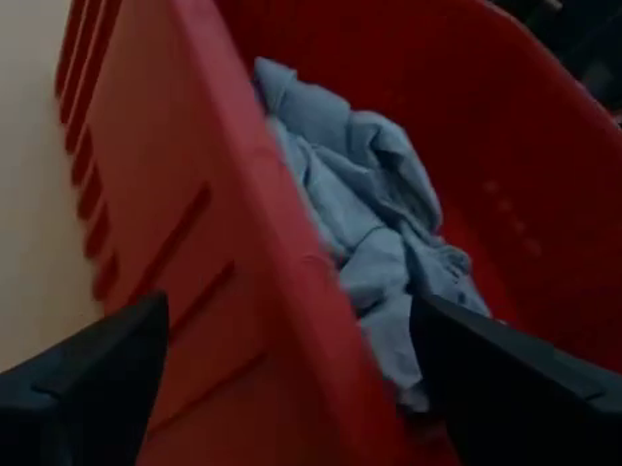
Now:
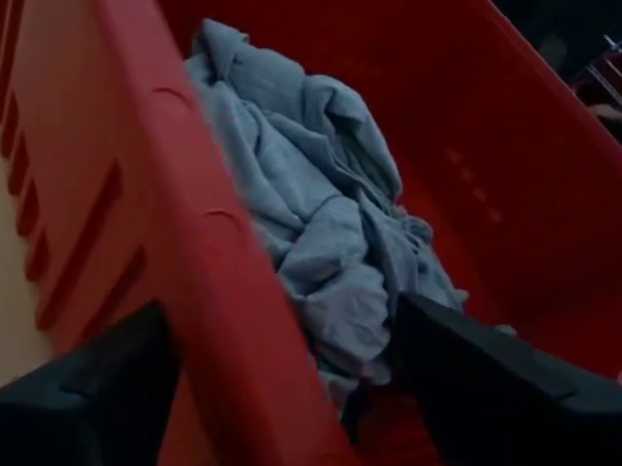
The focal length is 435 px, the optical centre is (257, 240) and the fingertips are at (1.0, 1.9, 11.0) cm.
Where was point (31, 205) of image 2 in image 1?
[101, 228]
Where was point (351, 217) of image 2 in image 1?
[394, 248]
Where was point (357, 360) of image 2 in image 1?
[398, 388]
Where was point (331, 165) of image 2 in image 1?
[375, 198]
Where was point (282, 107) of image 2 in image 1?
[329, 142]
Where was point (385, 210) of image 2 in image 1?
[426, 241]
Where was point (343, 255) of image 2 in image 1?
[386, 284]
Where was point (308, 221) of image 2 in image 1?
[353, 251]
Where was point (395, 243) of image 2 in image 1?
[436, 273]
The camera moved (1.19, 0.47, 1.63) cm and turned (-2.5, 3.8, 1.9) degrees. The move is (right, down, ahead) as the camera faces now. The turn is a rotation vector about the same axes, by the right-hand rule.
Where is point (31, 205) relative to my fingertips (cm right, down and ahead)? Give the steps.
In image 1: (101, 228)
Lens distortion: small
With the camera's turn undone = (101, 228) rotated by (2.5, -3.8, -1.9) degrees = (67, 214)
Disparity in x = 67 − 31 = 36 px
Pixels from centre = 67 − 257 = -190 px
Depth = (focal length × move right − pixels from centre × move ahead) / disparity = (435 × 1.19 − (-190) × 1.63) / 36 = (517.65 − (-309.7)) / 36 = 827.35 / 36 = 23.0 cm
Right of the camera ≈ -12.1 cm
Down from the camera ≈ -1.8 cm
From the fingertips = (right, down, depth) − fingertips = (-12.1, -1.8, 23.0) − (1.0, 1.9, 11.0) = (-13.1, -3.7, 12.0) cm
If I closed now, would that point be between the fingertips? no
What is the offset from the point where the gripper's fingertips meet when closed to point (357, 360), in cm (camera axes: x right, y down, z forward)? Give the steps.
In image 1: (398, 388)
Lens distortion: small, but there's too little parallax to triangulate reliably
Estimated depth ≈ 27.7 cm
Right of the camera = (x − centre x) × depth / focal length = (357 − 257) × 27.7 / 435 = 6.4 cm
Down from the camera = (y − centre y) × depth / focal length = (360 − 240) × 27.7 / 435 = 7.6 cm
From the fingertips = (right, down, depth) − fingertips = (6.4, 7.6, 27.7) − (1.0, 1.9, 11.0) = (5.4, 5.7, 16.7) cm
If I closed now, would that point be between the fingertips? no
